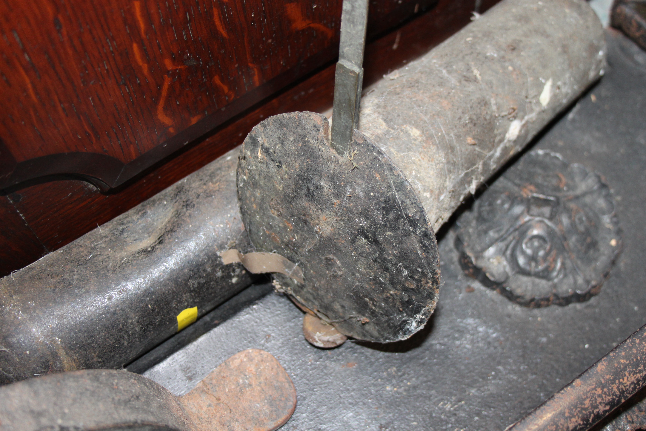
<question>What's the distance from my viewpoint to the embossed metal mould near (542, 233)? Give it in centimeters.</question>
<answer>46.3 cm</answer>
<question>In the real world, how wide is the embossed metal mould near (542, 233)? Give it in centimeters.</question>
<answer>10.4 cm</answer>
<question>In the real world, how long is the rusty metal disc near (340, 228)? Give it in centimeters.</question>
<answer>13.4 cm</answer>
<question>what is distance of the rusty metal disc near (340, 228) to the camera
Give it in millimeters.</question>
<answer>352 mm</answer>
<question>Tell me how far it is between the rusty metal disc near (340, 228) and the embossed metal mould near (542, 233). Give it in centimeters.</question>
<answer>17.8 cm</answer>
